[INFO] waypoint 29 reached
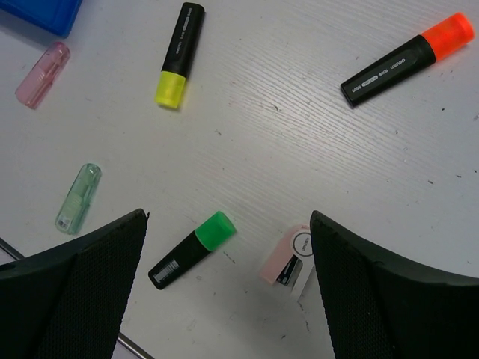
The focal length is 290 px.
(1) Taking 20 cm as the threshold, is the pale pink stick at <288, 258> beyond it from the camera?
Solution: Yes.
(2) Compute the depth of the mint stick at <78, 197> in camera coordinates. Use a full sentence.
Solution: From where the picture was taken, the mint stick at <78, 197> is about 32 cm away.
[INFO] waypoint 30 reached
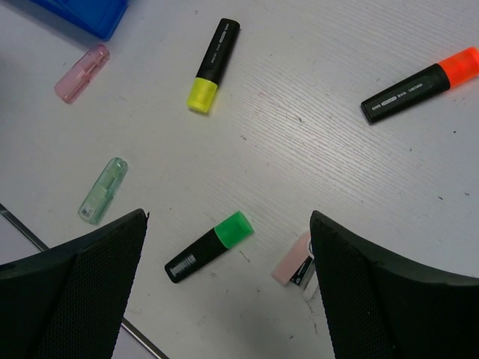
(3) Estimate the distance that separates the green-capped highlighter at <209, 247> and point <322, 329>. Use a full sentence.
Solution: Measured point to point, the green-capped highlighter at <209, 247> and point <322, 329> are 14 cm apart.
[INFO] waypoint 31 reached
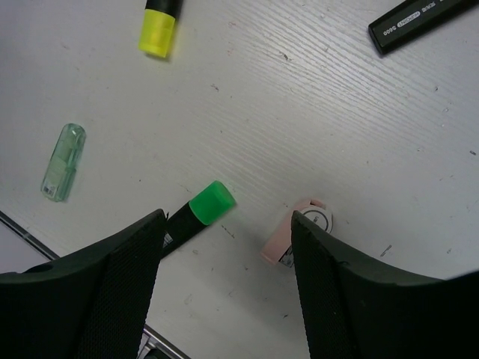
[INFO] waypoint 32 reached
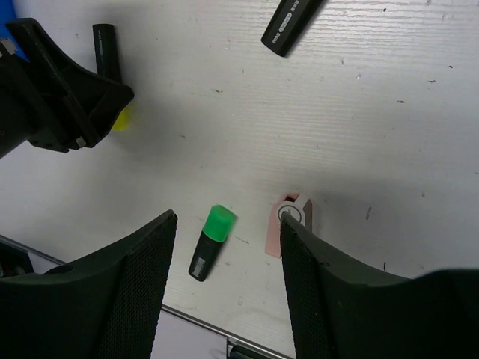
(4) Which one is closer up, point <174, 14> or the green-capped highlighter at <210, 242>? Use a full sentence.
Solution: For point <174, 14> versus the green-capped highlighter at <210, 242>, closer to the camera is point <174, 14>.
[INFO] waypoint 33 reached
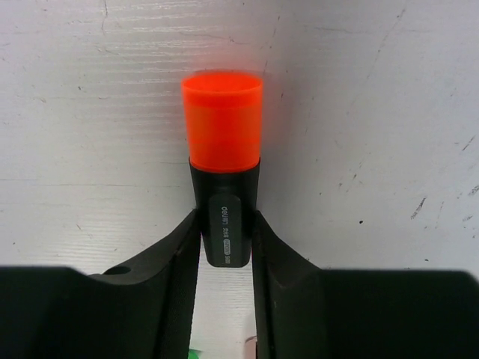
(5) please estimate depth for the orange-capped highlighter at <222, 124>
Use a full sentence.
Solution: The z-distance from the camera to the orange-capped highlighter at <222, 124> is 10 cm.
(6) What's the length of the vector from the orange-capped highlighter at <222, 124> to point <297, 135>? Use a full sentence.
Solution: A straight line from the orange-capped highlighter at <222, 124> to point <297, 135> would be 3 cm long.
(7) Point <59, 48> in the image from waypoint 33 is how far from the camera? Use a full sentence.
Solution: The photo places point <59, 48> in the image from waypoint 33 at a depth of 10 cm.
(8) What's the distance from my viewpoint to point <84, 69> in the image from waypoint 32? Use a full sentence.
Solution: Point <84, 69> in the image from waypoint 32 appears at a camera distance of 24 cm.
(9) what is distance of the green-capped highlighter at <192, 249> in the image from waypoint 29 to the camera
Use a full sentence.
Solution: The green-capped highlighter at <192, 249> in the image from waypoint 29 is at a depth of 29 cm.
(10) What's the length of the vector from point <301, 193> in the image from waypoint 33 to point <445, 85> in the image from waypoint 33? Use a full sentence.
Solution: The Euclidean distance from point <301, 193> in the image from waypoint 33 to point <445, 85> in the image from waypoint 33 measures 7 cm.
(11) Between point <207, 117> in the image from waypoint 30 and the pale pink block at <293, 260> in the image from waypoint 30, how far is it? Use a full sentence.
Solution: Going straight from the pale pink block at <293, 260> in the image from waypoint 30 to point <207, 117> in the image from waypoint 30 covers 18 cm.
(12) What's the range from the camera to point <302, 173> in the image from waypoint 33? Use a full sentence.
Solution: Point <302, 173> in the image from waypoint 33 sits 13 cm from the camera.
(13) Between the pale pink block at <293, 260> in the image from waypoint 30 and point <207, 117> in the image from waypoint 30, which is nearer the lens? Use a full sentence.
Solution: Depth-wise, of point <207, 117> in the image from waypoint 30 and the pale pink block at <293, 260> in the image from waypoint 30, the nearer is the pale pink block at <293, 260> in the image from waypoint 30.
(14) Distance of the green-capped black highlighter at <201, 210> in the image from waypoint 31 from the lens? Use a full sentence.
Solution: The z-distance from the camera to the green-capped black highlighter at <201, 210> in the image from waypoint 31 is 25 cm.
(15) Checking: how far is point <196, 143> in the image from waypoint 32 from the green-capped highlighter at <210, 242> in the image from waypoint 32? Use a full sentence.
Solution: Point <196, 143> in the image from waypoint 32 and the green-capped highlighter at <210, 242> in the image from waypoint 32 sit about 11 cm from each other.
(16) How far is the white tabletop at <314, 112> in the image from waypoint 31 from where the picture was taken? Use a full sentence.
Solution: The white tabletop at <314, 112> in the image from waypoint 31 lies at roughly 23 cm from the camera.
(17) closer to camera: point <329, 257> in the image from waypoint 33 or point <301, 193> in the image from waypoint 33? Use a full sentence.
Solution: Comparing how far point <329, 257> in the image from waypoint 33 and point <301, 193> in the image from waypoint 33 are from the camera, the nearer is point <301, 193> in the image from waypoint 33.
